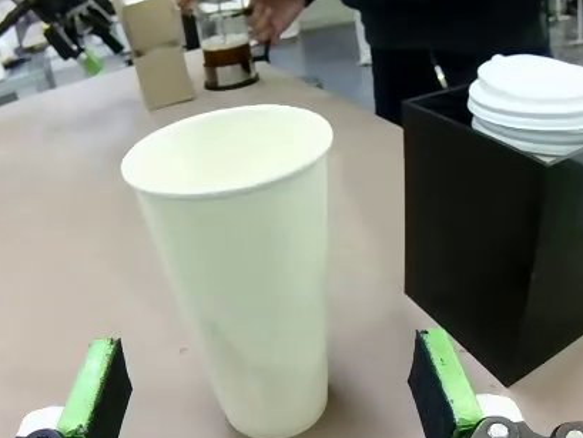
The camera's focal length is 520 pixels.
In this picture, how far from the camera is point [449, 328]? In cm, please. Approximately 32.3 centimeters.
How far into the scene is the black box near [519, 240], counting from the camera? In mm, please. Approximately 240 millimeters.
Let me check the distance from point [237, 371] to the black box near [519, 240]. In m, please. Approximately 0.151 meters.
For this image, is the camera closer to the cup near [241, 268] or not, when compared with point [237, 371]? Yes.
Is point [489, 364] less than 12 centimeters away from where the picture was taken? No.
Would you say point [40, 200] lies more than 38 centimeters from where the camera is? Yes.
